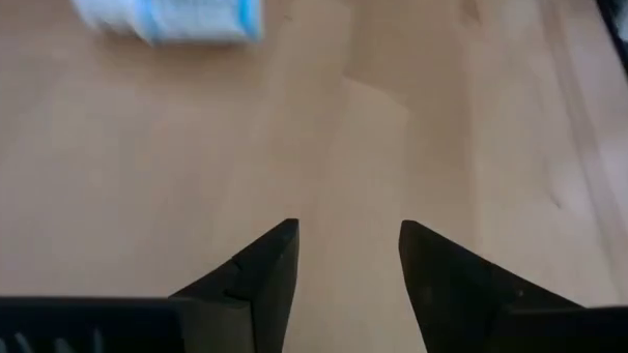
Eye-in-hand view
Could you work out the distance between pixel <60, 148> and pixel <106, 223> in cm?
4.3 centimetres
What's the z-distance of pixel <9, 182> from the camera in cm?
14.1 centimetres
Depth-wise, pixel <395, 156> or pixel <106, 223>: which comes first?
pixel <106, 223>
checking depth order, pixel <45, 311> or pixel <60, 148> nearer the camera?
pixel <45, 311>
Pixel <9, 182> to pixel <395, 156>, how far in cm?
18.6 centimetres
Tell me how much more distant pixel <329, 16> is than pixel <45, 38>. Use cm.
6.8 centimetres
